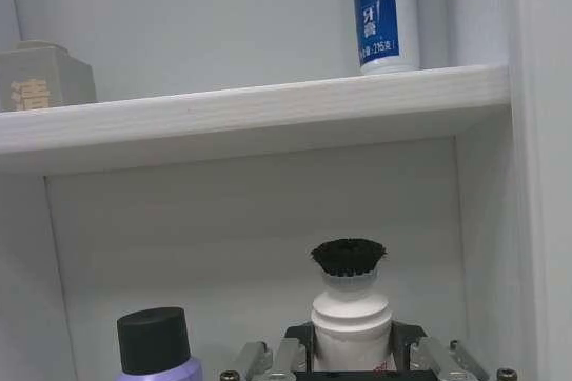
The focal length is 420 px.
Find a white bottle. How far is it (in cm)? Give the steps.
Position in the image: (386, 5)
Edge pixels: (356, 29), (417, 23)
Apparent size = √((417 − 356)² + (29 − 23)²) = 61 px
Actual size ≈ 3.3 cm
Distance = focal length × actual size / apparent size = 420 × 3.3 / 61 = 22.7 cm
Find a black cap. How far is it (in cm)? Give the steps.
Position in the image: (152, 335)
Edge pixels: (120, 345), (186, 336)
Apparent size = √((186 − 120)² + (345 − 336)²) = 67 px
Actual size ≈ 3.1 cm
Distance = focal length × actual size / apparent size = 420 × 3.1 / 67 = 19.4 cm
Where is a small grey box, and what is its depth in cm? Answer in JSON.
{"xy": [39, 76], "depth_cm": 20.4}
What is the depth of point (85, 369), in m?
0.275
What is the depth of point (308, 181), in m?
0.257
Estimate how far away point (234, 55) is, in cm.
25.3
